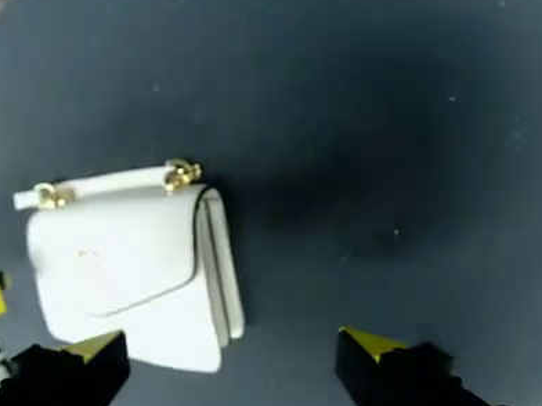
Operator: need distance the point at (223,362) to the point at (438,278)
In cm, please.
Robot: Around 20.5 cm
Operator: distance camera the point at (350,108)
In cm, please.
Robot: Around 18.9 cm
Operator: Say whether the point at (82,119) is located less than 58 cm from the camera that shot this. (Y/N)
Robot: Y
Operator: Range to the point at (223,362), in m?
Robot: Around 0.246 m
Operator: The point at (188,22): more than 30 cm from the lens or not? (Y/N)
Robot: N
